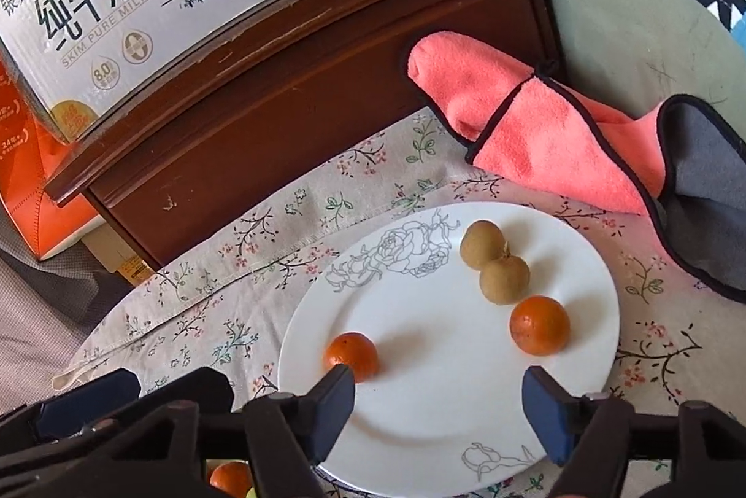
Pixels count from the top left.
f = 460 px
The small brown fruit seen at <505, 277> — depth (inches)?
10.1 inches

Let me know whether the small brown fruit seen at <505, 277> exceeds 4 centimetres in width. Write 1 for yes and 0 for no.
0

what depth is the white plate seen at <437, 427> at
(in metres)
0.224 metres

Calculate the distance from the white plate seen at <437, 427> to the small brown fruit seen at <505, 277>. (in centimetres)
9.1 centimetres

